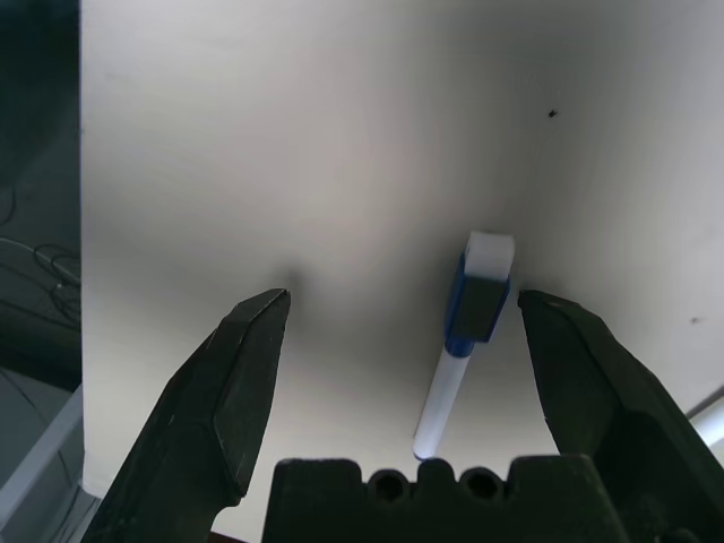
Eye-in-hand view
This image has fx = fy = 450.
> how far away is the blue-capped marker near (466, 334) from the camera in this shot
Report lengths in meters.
0.122 meters.
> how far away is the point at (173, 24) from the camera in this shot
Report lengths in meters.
0.088 meters.
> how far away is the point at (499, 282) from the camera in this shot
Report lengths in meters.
0.110 meters.
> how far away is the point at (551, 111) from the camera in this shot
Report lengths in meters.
0.088 meters.
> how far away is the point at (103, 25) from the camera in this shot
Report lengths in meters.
0.090 meters.
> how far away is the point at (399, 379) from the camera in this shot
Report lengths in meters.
0.152 meters.
